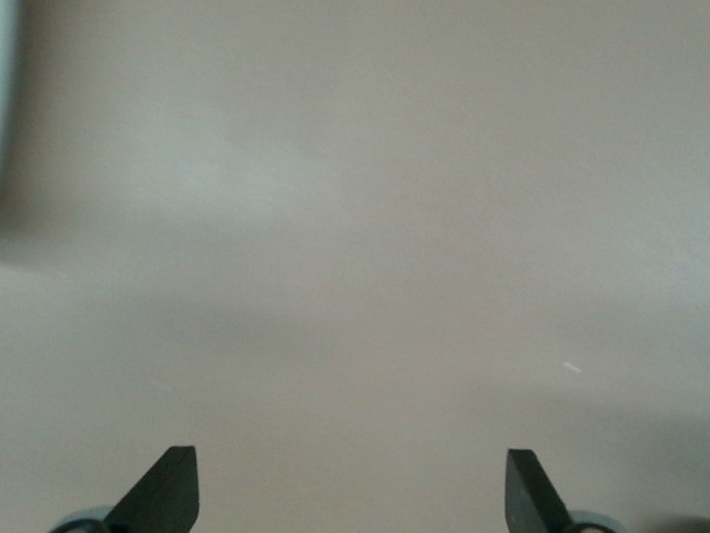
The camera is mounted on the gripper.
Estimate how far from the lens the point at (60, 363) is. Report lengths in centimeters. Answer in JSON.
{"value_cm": 47.4}

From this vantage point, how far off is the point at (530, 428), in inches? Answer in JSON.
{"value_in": 15.7}

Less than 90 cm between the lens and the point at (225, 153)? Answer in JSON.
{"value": true}

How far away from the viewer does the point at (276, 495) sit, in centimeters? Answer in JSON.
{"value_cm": 44.0}

